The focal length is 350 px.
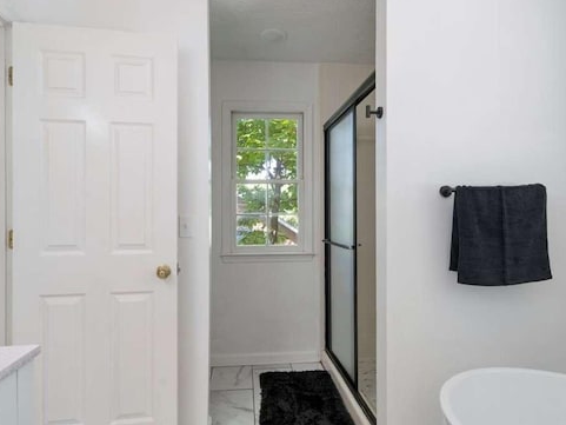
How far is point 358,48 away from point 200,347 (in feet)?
7.56

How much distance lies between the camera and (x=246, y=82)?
2764 mm

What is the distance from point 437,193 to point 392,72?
541 millimetres

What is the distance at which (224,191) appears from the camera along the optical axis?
2.75m

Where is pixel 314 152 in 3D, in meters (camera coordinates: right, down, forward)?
(0.26, -0.49, 2.84)

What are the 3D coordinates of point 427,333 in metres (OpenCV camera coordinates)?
(0.61, 0.51, 1.49)

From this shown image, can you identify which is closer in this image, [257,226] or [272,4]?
[272,4]

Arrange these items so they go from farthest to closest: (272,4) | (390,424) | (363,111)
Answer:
(363,111) > (272,4) > (390,424)

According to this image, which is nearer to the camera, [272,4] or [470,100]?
[470,100]

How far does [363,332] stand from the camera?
270 cm

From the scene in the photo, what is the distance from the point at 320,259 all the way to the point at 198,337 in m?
1.30

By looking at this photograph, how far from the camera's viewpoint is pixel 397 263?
4.80 feet

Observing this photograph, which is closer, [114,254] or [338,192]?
[114,254]

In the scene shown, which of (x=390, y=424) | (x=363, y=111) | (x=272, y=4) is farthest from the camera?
(x=363, y=111)

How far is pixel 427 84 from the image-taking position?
146cm

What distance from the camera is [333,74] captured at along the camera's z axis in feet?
9.38

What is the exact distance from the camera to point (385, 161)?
146cm

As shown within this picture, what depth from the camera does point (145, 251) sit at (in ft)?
5.33

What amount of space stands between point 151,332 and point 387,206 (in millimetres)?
1227

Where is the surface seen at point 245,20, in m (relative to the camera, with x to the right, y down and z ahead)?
(-0.24, -1.21, 2.17)

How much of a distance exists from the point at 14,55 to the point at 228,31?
4.14 feet

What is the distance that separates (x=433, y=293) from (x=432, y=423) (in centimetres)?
54

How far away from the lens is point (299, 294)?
2.84 metres
